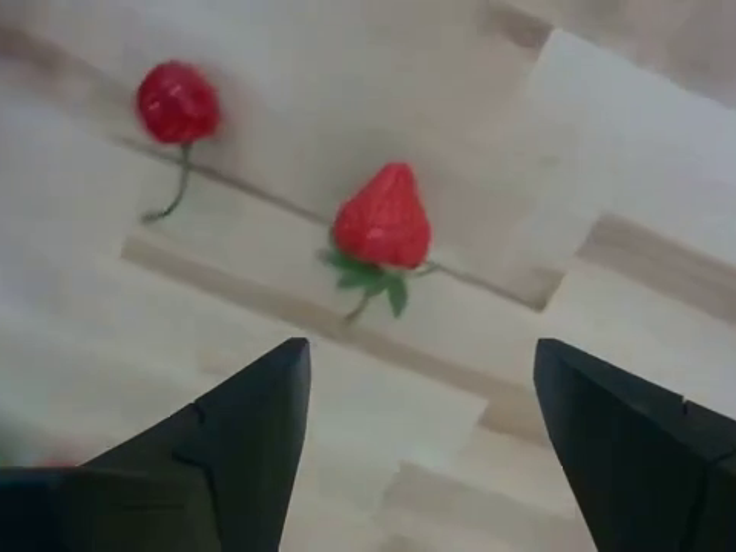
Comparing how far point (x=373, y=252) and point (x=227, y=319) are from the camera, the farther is point (x=227, y=319).
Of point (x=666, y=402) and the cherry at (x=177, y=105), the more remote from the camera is the cherry at (x=177, y=105).
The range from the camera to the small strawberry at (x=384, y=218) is 0.153 m.
